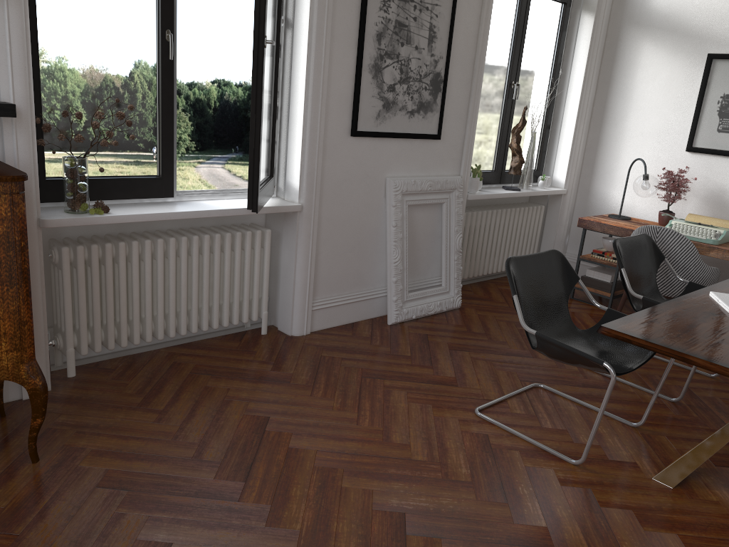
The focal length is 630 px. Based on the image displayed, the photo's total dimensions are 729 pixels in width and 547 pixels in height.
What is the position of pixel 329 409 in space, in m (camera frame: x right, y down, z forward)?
(-0.18, 0.64, 3.33)

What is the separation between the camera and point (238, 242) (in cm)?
393

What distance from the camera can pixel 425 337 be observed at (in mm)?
4473

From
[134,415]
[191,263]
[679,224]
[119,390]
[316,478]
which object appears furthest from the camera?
[679,224]

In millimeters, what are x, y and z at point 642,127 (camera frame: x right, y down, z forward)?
(2567, -1471, 5827)

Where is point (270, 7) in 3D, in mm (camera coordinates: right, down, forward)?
(-517, -1532, 3459)

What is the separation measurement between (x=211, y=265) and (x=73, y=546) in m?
2.00

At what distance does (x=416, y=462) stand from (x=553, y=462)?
68 cm

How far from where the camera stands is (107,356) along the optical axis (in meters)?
3.76

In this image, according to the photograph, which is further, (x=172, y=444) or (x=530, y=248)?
(x=530, y=248)

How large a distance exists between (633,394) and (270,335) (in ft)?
7.68

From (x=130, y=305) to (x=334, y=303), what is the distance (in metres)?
1.40

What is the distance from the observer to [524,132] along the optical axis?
5964 millimetres

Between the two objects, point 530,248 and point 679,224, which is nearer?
point 679,224

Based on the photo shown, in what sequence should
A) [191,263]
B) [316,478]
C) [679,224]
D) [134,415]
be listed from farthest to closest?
[679,224]
[191,263]
[134,415]
[316,478]

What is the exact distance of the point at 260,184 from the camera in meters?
3.65

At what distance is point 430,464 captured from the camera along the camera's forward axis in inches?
115

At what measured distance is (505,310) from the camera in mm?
5263

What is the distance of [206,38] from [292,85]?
11.4 ft

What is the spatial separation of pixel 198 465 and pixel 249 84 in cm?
555

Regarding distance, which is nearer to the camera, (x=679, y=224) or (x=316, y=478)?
(x=316, y=478)

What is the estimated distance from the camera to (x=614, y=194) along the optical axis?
610cm

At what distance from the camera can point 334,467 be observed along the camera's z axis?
2816 mm
